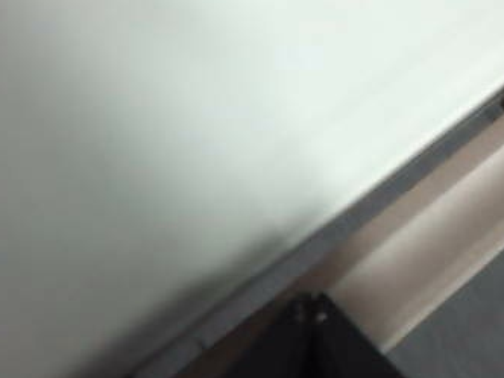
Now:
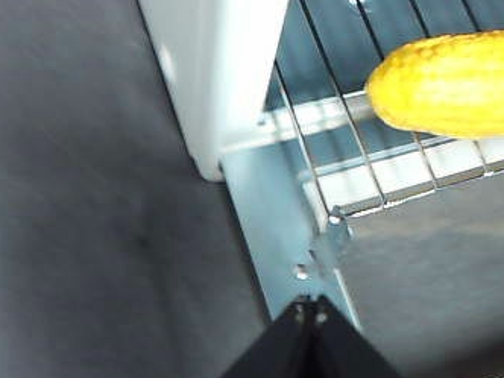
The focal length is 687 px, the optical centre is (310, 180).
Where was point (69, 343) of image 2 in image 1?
out of view
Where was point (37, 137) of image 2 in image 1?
out of view
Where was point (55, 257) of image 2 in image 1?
out of view
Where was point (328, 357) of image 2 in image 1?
on the gripper
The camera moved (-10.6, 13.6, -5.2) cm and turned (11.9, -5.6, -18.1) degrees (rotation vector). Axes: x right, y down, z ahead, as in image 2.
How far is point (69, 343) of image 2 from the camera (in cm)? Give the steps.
In image 1: out of view, so can't triangulate
Estimated depth ≈ 29.3 cm
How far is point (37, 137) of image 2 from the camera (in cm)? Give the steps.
In image 1: out of view, so can't triangulate
Estimated depth ≈ 32.6 cm
